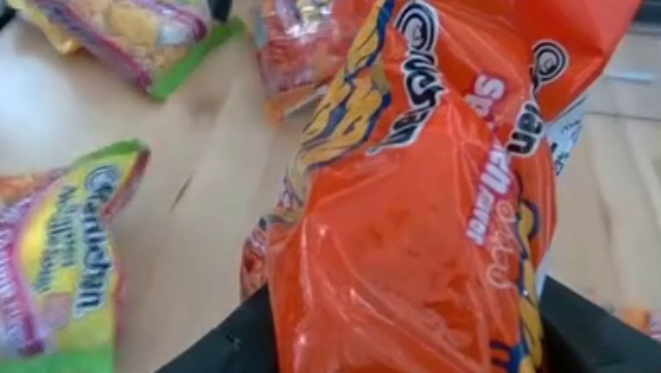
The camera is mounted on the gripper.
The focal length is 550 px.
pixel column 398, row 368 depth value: 6.4 cm
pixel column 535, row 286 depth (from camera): 7.7 cm
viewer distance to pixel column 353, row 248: 7.3 cm
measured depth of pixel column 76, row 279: 27.5 cm
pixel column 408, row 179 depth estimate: 7.7 cm
